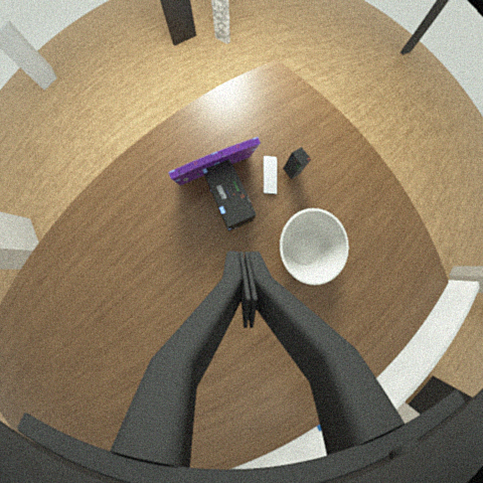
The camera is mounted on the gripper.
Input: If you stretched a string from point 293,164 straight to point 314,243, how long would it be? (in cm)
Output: 14.7cm
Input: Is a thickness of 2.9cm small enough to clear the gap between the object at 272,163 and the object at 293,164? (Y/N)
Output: N
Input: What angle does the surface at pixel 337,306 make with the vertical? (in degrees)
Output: 90°
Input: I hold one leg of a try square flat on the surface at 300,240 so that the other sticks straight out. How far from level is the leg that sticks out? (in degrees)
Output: 90°
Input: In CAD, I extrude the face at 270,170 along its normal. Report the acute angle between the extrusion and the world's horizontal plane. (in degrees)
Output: 90°
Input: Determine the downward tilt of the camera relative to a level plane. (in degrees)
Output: 85°
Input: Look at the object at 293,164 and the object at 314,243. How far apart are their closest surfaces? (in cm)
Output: 7.2cm
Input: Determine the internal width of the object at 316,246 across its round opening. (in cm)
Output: 11.5cm
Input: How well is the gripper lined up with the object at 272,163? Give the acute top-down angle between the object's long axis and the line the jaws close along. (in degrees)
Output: 87°
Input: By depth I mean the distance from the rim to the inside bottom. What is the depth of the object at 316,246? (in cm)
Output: 5.6cm
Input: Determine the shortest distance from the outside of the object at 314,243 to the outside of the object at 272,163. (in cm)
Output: 6.6cm
